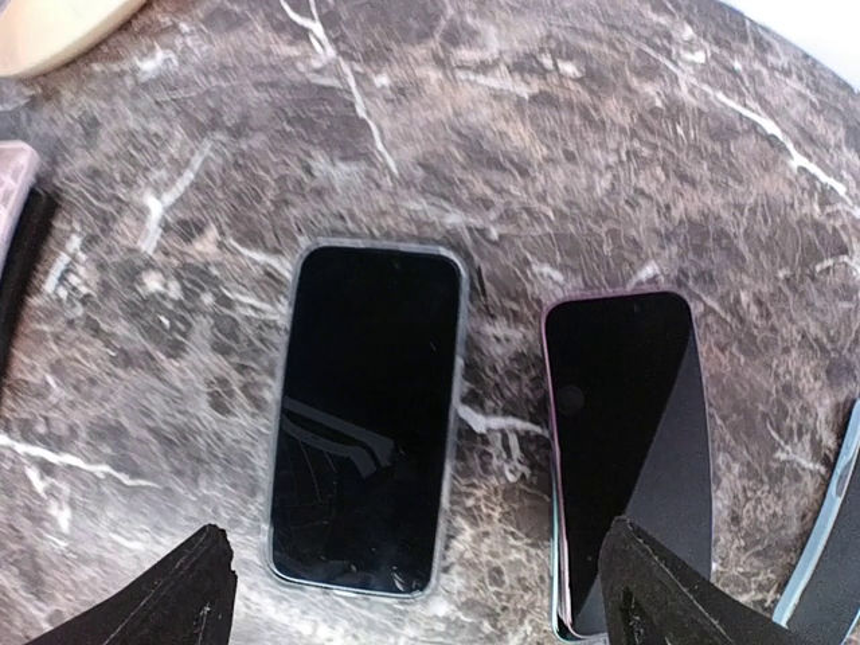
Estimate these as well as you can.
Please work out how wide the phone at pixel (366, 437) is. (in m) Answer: 0.073 m.
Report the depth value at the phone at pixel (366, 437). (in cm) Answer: 18.0 cm.
